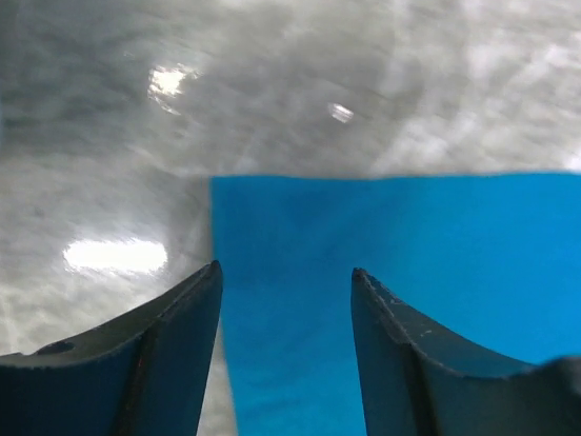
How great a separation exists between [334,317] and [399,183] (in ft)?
0.233

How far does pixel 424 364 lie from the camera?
6.4cm

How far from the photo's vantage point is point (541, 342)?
223mm

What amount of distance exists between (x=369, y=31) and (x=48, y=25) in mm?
120

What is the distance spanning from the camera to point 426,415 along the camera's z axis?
0.059 m

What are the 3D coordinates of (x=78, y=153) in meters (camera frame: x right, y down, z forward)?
(-0.082, -0.025, 0.162)

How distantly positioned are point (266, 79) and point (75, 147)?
3.12 inches

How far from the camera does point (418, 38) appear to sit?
0.172 metres

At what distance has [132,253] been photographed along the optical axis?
17.6 centimetres

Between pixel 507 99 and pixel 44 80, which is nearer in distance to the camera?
pixel 44 80

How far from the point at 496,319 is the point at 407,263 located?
64 mm

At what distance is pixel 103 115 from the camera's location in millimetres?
160

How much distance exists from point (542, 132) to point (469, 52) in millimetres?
55

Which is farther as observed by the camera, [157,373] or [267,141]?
[267,141]

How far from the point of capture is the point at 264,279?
0.189 metres

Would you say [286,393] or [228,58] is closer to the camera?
[228,58]

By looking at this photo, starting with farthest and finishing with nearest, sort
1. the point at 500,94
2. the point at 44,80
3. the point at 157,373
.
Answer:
the point at 500,94 → the point at 44,80 → the point at 157,373

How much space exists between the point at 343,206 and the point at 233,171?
0.169ft

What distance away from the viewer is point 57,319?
0.178 metres

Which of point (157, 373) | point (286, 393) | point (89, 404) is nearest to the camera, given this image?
point (89, 404)

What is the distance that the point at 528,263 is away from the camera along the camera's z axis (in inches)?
8.19

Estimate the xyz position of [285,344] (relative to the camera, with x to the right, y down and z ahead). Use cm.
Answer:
(-0.2, 6.2, 19.9)

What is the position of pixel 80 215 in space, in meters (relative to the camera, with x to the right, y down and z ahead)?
(-0.085, -0.001, 0.168)
